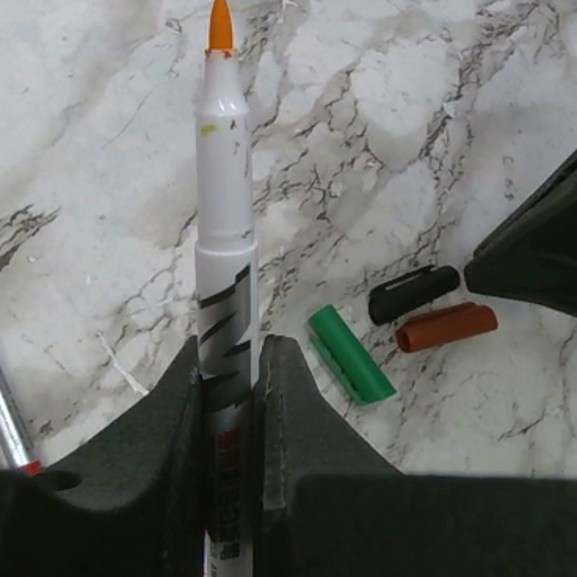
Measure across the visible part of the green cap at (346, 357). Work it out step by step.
True span ≈ 4.0 cm
Opposite edges: (314, 314), (378, 400)
Apparent span = sqrt((378 - 314)^2 + (400 - 314)^2) = 107 px
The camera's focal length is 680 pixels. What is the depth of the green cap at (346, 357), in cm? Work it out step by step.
Depth = focal length * true span / apparent span = 680 * 4.0 / 107 = 25.4 cm
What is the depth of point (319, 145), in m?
0.295
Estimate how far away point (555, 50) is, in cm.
35.7
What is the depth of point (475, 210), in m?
0.307
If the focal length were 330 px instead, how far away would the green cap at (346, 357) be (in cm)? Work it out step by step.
Depth = focal length * true span / apparent span = 330 * 4.0 / 107 = 12.3 cm
